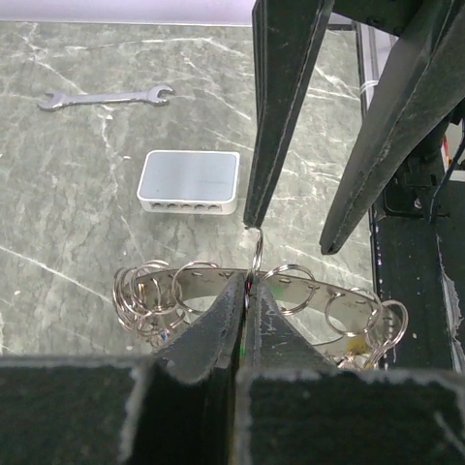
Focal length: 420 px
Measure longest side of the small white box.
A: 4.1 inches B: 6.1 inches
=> A
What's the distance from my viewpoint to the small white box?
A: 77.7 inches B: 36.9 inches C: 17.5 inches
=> C
